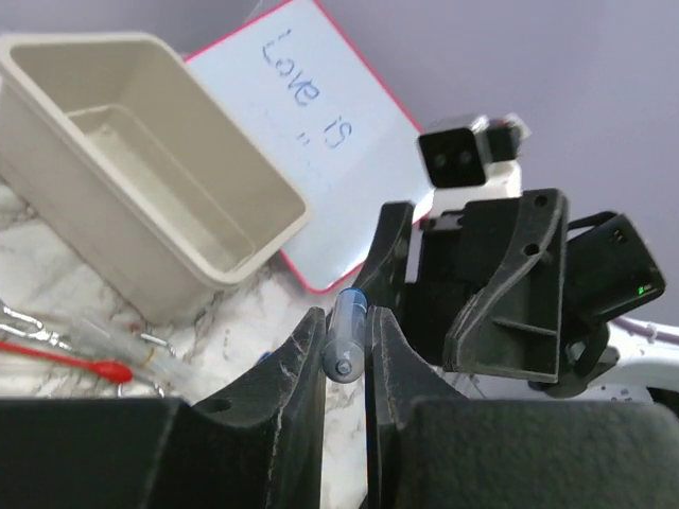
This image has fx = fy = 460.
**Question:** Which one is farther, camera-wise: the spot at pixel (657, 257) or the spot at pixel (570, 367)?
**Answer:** the spot at pixel (657, 257)

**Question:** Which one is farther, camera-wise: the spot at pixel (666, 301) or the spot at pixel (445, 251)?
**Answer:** the spot at pixel (666, 301)

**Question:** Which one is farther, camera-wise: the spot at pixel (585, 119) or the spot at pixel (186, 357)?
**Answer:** the spot at pixel (585, 119)

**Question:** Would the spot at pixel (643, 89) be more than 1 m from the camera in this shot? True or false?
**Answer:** false

